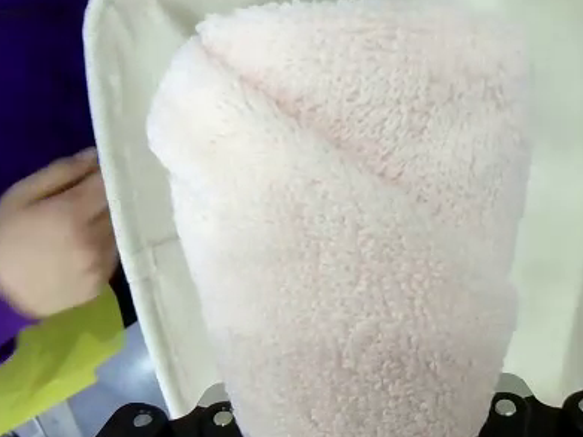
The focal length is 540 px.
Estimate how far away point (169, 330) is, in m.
0.262
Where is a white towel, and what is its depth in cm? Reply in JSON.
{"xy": [340, 142], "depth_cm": 8.5}
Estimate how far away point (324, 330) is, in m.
0.087
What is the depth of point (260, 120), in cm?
8.4
